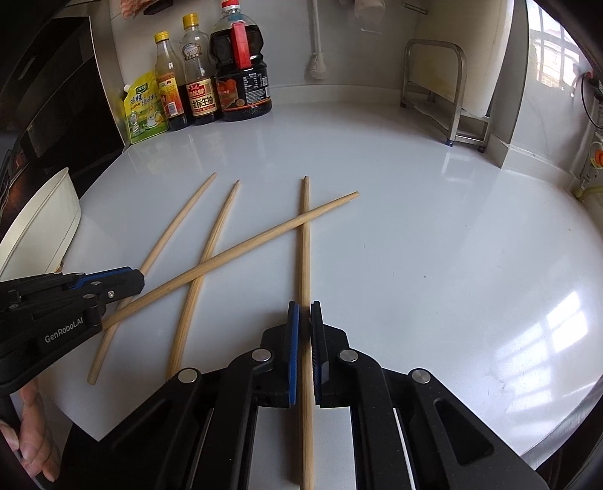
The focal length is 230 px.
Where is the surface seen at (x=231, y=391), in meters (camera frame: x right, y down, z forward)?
(-0.021, 0.040, 0.058)

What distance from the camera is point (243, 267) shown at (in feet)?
0.509

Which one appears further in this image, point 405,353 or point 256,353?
point 405,353

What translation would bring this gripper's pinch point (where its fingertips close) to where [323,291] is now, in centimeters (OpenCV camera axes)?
(1.1, -1.6, 1.0)

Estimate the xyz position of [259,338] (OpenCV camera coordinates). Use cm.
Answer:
(-2.4, 4.6, 12.4)

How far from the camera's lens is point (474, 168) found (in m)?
0.232

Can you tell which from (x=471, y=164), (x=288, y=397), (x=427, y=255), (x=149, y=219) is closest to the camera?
(x=288, y=397)

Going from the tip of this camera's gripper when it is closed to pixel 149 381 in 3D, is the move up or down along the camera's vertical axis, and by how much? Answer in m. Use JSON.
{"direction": "down", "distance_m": 0.040}

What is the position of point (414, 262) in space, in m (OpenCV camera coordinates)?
(0.077, 0.003, 0.148)

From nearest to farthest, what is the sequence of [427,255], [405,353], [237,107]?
[405,353], [427,255], [237,107]

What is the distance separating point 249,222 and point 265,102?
31.8 centimetres

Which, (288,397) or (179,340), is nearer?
(288,397)

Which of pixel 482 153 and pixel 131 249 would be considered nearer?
pixel 131 249

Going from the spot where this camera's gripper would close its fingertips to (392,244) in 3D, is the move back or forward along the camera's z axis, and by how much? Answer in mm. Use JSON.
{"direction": "forward", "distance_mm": 30}

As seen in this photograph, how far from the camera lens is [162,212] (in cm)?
20.7

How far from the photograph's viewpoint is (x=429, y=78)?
26.8 cm

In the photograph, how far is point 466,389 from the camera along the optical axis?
3.57 inches

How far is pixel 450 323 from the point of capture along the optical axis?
11.8 cm

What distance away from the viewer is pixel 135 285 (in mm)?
137

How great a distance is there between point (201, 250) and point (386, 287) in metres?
0.137

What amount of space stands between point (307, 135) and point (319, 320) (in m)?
0.271

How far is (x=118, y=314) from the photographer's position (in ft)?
0.418

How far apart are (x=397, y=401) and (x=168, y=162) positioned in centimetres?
37.9

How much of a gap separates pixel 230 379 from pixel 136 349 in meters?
0.107

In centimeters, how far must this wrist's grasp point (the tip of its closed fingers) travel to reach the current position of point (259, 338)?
2.8

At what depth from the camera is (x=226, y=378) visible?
0.064 metres

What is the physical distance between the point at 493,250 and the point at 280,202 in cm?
19.3
